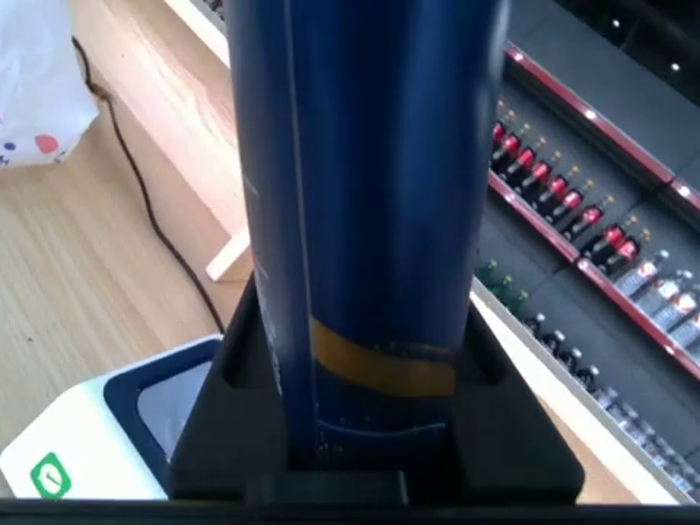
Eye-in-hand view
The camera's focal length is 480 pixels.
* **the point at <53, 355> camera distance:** 10.7 inches
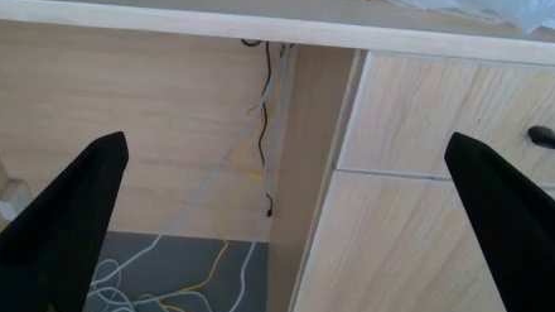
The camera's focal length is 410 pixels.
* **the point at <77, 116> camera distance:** 38.3 inches
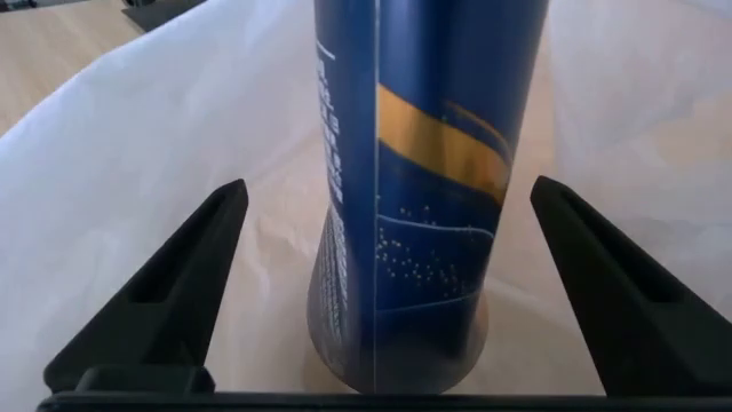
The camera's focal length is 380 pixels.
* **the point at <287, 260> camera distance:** 7.3 inches
